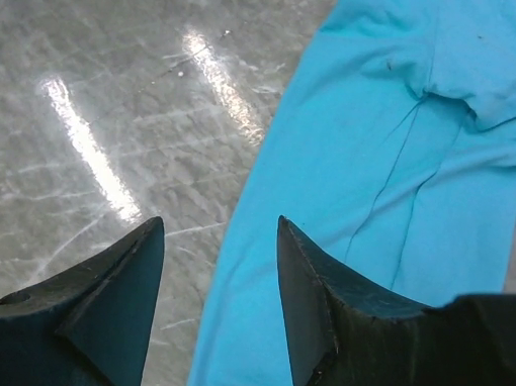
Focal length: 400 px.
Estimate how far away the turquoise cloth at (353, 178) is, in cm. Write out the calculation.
Real span ≈ 22.3 cm
Opposite edges: (263, 145), (512, 237)
Span in the image = √((512 − 263)² + (237 − 145)²) = 265 px
Distance = focal length × real span / span in the image = 400 × 22.3 / 265 = 33.7 cm
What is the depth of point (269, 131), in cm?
34.4
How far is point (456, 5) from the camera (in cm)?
35.0
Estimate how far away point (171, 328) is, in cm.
34.0
